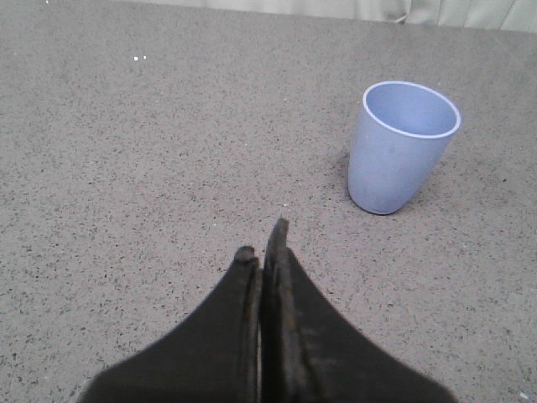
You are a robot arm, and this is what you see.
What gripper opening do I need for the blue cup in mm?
72mm.
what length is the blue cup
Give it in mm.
118mm.
